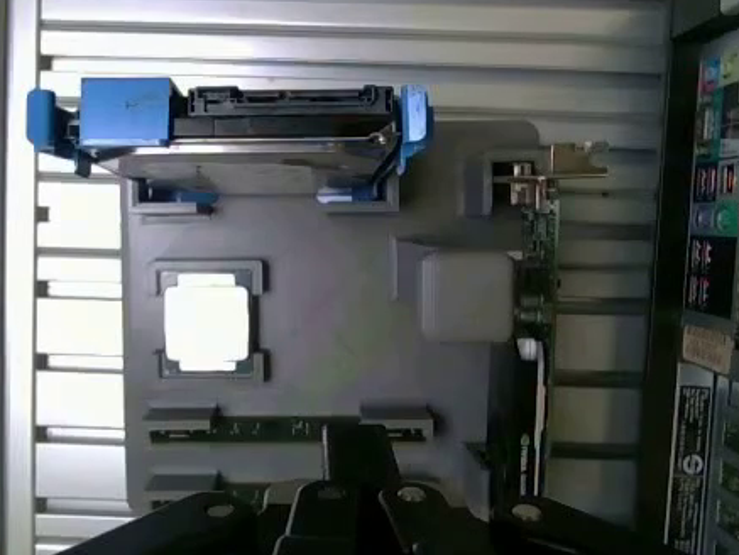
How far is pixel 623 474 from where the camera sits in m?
0.375

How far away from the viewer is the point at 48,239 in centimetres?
34.1

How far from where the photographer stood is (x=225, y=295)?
1.076ft

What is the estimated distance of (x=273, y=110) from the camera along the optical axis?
192 millimetres

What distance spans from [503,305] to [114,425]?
23.7 cm

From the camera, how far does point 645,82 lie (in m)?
0.360

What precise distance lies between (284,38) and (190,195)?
10.2 centimetres

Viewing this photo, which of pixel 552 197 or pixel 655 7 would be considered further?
pixel 655 7

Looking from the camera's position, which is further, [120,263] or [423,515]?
[120,263]

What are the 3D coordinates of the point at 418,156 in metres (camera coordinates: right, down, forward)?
(0.024, -0.062, 0.343)

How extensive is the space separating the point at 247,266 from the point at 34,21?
0.176 meters

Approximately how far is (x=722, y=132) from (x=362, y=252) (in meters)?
0.176

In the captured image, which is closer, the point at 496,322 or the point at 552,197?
the point at 496,322

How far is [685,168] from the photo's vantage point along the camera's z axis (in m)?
0.342

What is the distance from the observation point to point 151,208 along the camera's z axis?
0.299 meters

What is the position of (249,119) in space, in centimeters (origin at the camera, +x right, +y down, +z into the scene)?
(-3.5, -4.6, 19.1)

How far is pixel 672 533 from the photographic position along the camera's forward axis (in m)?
0.360

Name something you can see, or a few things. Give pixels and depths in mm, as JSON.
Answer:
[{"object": "ram", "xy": [256, 427], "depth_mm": 342}, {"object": "hard drive", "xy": [239, 122], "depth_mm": 191}, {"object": "square chip", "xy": [207, 318], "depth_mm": 328}]
